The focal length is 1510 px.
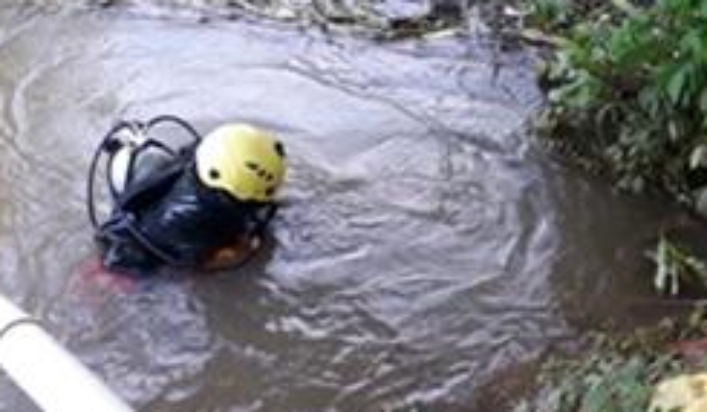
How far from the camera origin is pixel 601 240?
4.56 meters

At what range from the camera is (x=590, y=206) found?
4.69 m

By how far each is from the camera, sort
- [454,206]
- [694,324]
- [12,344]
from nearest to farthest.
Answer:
[12,344] → [694,324] → [454,206]

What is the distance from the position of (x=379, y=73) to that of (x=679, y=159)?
1349 mm

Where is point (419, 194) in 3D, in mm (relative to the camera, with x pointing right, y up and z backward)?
(214, 38, -4841)

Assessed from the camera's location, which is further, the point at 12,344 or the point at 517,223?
the point at 517,223

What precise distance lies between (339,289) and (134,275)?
1.98 ft

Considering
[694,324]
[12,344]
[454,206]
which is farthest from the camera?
[454,206]

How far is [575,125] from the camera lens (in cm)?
483

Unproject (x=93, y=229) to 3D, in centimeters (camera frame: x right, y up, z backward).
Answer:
(-79, -7, -469)

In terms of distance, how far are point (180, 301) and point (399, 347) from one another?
0.68 m

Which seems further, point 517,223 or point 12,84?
point 12,84

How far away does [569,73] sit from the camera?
4877mm

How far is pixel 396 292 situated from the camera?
14.5ft

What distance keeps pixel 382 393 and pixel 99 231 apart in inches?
40.2

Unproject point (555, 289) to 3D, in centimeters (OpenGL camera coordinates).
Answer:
(59, -24, -440)

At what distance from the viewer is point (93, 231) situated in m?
4.69

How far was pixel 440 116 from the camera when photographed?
5217mm

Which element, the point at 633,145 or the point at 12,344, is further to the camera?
the point at 633,145

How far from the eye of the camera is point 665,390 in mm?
3366

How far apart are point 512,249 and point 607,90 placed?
0.57m

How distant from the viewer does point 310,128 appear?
204 inches

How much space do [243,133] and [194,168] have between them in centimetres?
17
